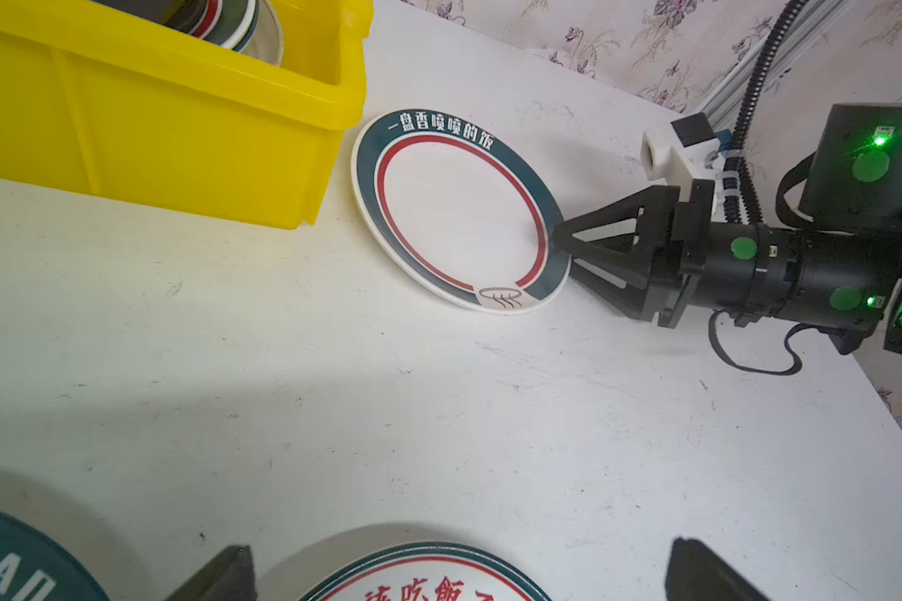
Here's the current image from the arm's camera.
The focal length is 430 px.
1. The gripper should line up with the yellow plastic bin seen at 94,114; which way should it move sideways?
Left.
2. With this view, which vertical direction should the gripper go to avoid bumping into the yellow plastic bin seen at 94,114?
Down.
